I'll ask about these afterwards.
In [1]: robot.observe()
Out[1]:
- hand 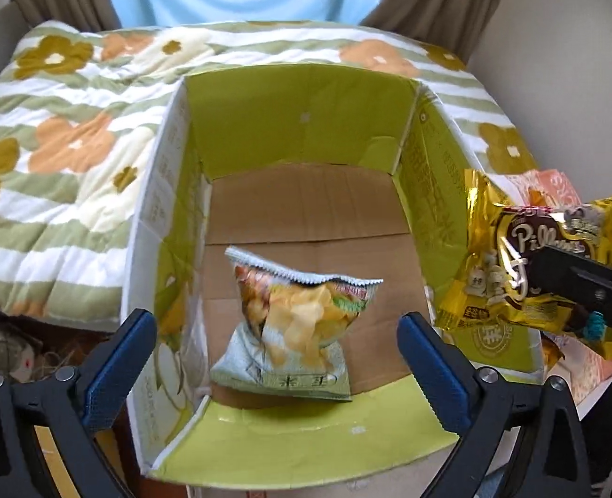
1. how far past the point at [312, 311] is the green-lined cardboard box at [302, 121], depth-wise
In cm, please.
It's 12.1 centimetres farther away.
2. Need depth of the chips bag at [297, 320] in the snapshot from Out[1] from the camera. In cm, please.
The camera is 19.4 centimetres from the chips bag at [297, 320] in the snapshot from Out[1].
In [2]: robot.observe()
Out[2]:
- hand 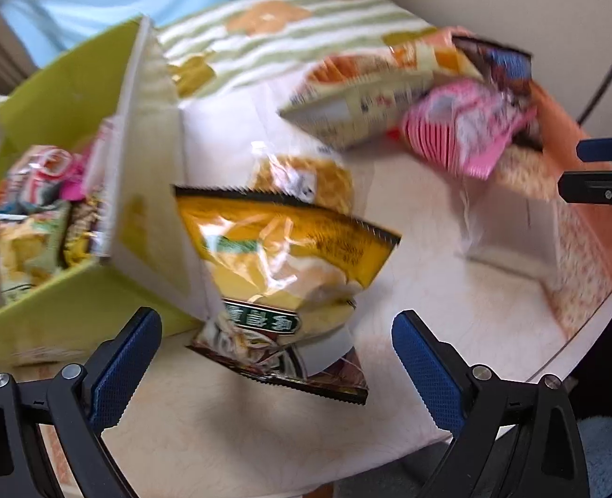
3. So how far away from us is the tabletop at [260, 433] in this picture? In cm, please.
Estimated at 18.0 centimetres.
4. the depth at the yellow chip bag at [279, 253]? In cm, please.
13.8 centimetres, roughly.
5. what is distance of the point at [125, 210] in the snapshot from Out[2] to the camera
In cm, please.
Looks like 11.1 centimetres.
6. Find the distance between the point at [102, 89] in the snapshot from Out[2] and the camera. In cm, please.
Its depth is about 27.1 centimetres.
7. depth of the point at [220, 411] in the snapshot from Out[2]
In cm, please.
The point at [220, 411] in the snapshot from Out[2] sits about 18.7 centimetres away.
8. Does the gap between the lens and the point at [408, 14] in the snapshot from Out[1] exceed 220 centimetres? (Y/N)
N
